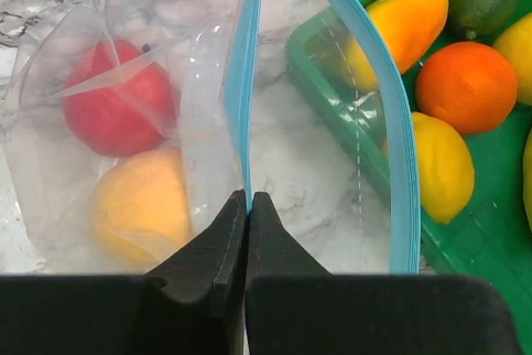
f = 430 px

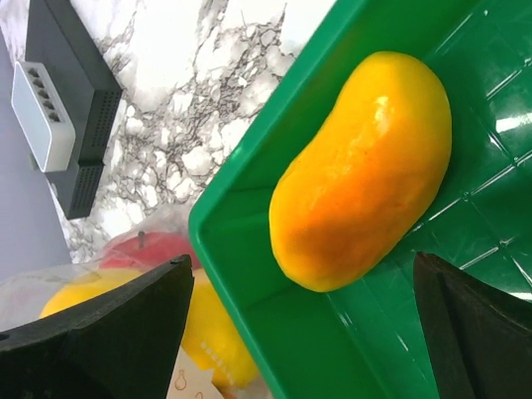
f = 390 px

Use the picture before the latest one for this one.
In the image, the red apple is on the left.
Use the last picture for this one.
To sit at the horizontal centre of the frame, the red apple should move right.
